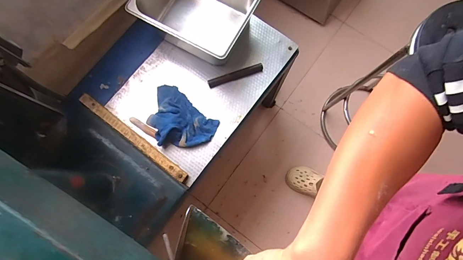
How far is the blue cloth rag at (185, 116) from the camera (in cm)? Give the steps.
Opposite edges: (146, 122), (220, 122)
Physical size ≈ 22.2 cm
Size in pixels = 220 - 146 = 74 px
Focal length ≈ 280 px
Depth = focal length * physical size / size in pixels = 280 * 22.2 / 74 = 84.0 cm
